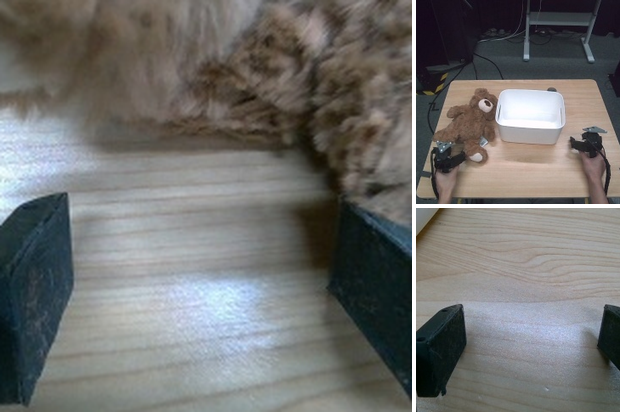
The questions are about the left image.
Query: Could you estimate how far the brown fur located at (380, 87) is from the camera?
A) 0.044 meters B) 0.087 meters C) 0.031 meters D) 0.062 meters
Result: B) 0.087 meters
Query: how far away is the spot at pixel (273, 64) from the camera in this shot
A) 0.154 meters B) 0.092 meters
Result: B) 0.092 meters
Query: Checking: how far is the spot at pixel (355, 357) from my camera right now?
A) 0.108 meters B) 0.011 meters C) 0.050 meters D) 0.023 meters
Result: A) 0.108 meters
Query: please estimate depth for the spot at pixel (240, 198)
A) 0.209 meters B) 0.125 meters
Result: B) 0.125 meters
Query: For this image, determine the depth of the spot at pixel (355, 39).
A) 0.089 meters B) 0.049 meters
Result: A) 0.089 meters
Query: What's the camera depth reading for the spot at pixel (265, 396)?
A) 0.032 meters B) 0.100 meters C) 0.057 meters
Result: B) 0.100 meters
Query: Depth to the spot at pixel (361, 328), please.
A) 0.052 meters B) 0.085 meters
Result: B) 0.085 meters
Query: From the spot at pixel (234, 128), how far is the brown fur located at (380, 87)?
A) 0.037 meters B) 0.025 meters C) 0.054 meters D) 0.017 meters
Result: A) 0.037 meters
